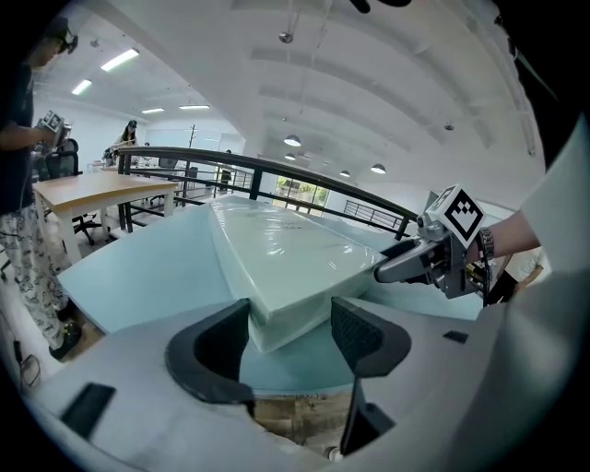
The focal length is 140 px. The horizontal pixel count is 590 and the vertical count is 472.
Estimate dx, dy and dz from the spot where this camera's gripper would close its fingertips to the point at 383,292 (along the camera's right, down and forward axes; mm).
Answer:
(169, 64, 119)

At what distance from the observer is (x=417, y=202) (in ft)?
13.264

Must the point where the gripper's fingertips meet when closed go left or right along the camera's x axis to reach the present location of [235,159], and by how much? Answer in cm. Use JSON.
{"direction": "left", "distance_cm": 41.8}

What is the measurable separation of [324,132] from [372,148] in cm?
215.7

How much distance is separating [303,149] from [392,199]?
487.8 cm

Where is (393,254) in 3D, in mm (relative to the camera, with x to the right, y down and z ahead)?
(188, 42, 226)

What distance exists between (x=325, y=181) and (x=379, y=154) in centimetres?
614.8

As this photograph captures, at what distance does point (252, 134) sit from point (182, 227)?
5799mm

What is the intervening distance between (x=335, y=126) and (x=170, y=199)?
218.09 inches

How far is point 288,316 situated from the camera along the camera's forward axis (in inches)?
3.67

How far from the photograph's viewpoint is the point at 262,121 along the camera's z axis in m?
4.743

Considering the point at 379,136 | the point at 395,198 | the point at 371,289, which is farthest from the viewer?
the point at 395,198

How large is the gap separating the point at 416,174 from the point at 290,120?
16.866 feet

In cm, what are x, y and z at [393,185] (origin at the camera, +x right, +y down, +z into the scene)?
(436.4, -203.4, 511.6)

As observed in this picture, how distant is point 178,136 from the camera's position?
11.627 ft

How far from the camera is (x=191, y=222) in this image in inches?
11.59

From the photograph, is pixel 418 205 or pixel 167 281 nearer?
pixel 167 281

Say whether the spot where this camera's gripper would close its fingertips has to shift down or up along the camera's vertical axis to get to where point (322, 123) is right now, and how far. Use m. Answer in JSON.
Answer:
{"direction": "up", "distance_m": 4.025}

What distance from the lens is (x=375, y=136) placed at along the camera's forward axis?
4.000m

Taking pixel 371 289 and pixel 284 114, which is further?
pixel 284 114

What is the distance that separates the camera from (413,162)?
4.068 meters

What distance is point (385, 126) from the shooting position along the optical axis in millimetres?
3295

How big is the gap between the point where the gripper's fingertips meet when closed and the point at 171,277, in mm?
164

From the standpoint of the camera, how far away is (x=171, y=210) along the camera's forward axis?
0.828 meters

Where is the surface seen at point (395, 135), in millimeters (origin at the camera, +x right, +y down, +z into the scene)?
(3441, -3260, 3431)

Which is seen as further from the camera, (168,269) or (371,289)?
(371,289)

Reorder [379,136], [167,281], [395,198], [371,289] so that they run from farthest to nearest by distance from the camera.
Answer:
1. [395,198]
2. [379,136]
3. [371,289]
4. [167,281]
